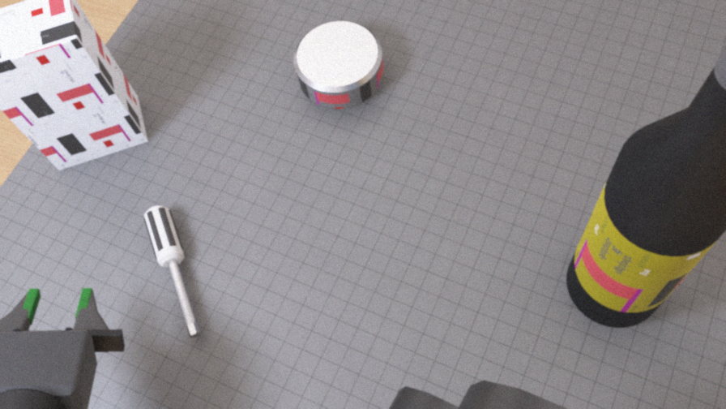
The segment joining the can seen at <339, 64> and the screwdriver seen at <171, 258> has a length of 235 mm.
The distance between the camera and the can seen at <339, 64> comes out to 670 mm.
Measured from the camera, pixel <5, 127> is 1699 mm away.
